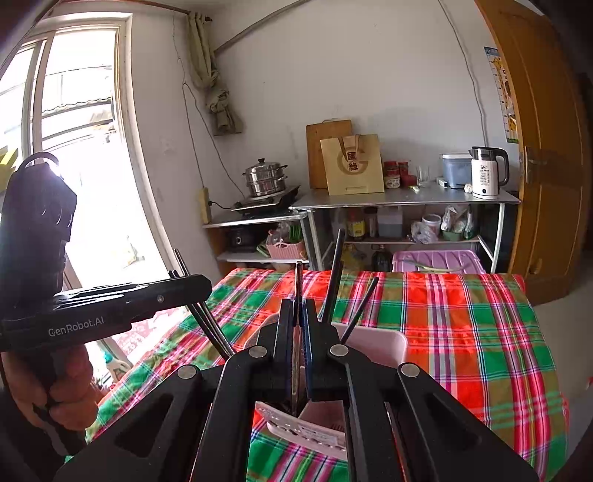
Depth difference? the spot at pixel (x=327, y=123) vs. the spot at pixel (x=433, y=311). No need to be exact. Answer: About 94 centimetres.
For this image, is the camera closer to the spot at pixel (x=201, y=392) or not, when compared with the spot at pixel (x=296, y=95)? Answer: Yes.
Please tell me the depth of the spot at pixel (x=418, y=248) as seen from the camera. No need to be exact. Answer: About 129 centimetres.
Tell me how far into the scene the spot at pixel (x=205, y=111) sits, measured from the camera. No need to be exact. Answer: About 132 centimetres.
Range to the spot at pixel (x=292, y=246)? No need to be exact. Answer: About 125 centimetres.
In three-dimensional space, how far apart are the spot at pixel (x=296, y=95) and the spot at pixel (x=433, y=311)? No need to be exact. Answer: About 151 centimetres.
